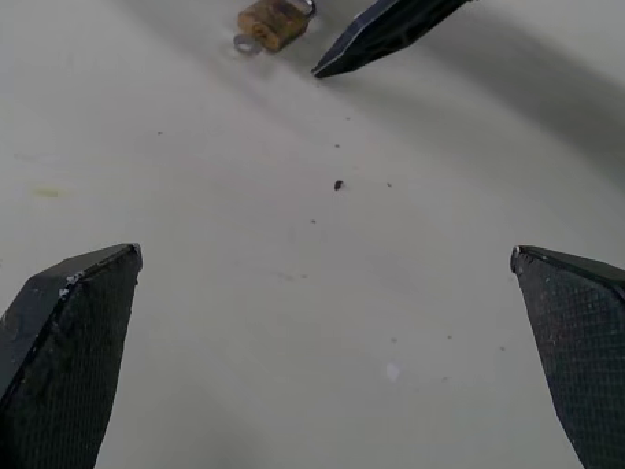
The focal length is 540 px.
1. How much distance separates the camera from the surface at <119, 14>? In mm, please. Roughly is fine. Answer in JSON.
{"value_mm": 213}
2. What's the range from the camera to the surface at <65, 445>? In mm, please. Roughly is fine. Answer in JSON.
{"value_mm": 67}
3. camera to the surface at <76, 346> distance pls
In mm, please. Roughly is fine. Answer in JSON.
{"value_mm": 71}
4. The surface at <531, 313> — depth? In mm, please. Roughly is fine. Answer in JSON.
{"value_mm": 99}
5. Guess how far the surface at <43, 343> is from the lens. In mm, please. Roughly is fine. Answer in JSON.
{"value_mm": 63}
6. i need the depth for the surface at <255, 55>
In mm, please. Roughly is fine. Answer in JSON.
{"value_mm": 225}
